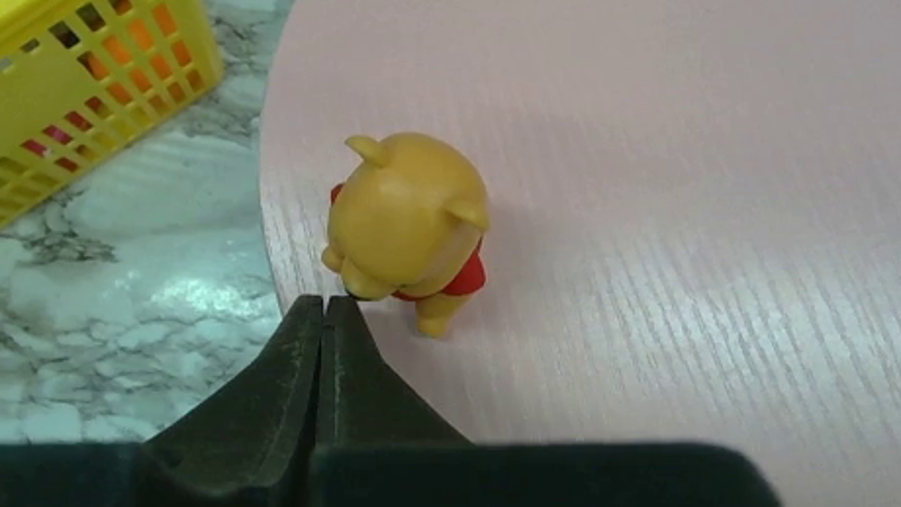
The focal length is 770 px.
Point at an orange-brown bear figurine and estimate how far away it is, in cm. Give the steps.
Position in the image: (410, 218)
Endpoints: (328, 222), (480, 243)
Apparent size = √((480 - 328)² + (243 - 222)²) = 153 px
Actual size ≈ 2.3 cm
Depth = focal length · actual size / apparent size = 770 · 2.3 / 153 = 11.6 cm
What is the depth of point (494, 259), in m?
0.155
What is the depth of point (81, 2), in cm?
32.8
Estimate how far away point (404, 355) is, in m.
0.153
